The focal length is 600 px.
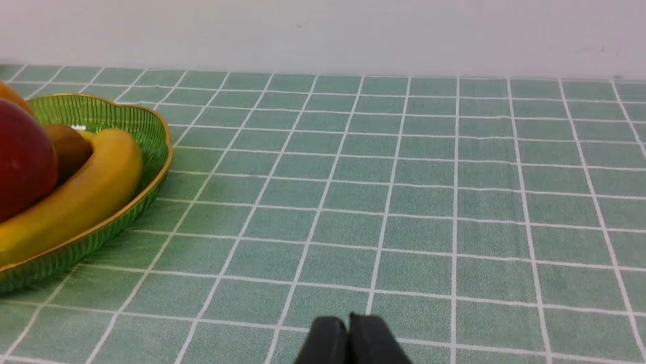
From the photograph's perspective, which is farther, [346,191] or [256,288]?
[346,191]

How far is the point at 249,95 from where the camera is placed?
0.602 m

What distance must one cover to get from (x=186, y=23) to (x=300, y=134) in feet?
0.669

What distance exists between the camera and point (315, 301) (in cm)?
34.9

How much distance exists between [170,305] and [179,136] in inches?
8.56

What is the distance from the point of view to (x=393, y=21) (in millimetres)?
594

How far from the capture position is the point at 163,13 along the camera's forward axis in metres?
0.634

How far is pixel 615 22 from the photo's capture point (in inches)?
21.93

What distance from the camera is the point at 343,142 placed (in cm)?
51.1

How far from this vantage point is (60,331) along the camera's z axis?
0.339m

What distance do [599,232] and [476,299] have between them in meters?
0.108

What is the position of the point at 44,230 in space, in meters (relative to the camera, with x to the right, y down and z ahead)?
(-0.170, 0.030, 0.371)

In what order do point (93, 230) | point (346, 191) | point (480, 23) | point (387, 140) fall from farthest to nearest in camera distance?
point (480, 23) > point (387, 140) > point (346, 191) > point (93, 230)

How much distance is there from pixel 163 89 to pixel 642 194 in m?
0.449

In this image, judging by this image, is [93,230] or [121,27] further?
[121,27]

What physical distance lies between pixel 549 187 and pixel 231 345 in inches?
10.07

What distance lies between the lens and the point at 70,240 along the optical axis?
361mm

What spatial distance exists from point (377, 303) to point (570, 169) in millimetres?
207

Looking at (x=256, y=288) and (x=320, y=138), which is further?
(x=320, y=138)

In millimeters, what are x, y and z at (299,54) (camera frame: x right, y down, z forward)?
(-24, -132, 631)

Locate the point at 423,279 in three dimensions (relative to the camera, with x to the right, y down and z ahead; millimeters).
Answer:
(61, 59, 360)

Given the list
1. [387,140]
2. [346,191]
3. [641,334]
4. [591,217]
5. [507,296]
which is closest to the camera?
[641,334]

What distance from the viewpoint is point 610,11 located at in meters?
0.552
